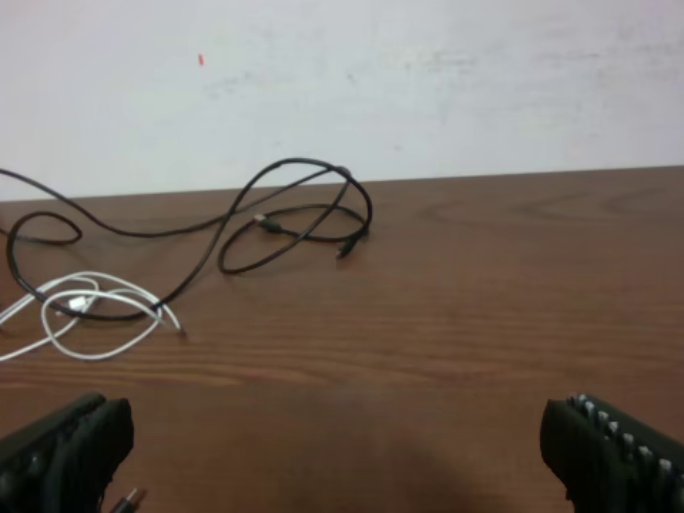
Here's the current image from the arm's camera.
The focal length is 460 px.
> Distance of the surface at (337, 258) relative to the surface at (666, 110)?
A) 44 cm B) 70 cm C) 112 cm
A)
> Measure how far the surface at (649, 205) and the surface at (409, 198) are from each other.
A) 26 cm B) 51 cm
A)
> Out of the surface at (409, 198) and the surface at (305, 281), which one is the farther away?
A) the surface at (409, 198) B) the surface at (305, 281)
A)
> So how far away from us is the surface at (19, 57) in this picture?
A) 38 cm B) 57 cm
B)
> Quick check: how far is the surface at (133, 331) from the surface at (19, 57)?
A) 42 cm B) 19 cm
A)
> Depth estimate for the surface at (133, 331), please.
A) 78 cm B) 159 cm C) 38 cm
C)
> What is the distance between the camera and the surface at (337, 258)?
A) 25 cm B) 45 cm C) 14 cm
B)
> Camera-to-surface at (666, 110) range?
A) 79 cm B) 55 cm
B)
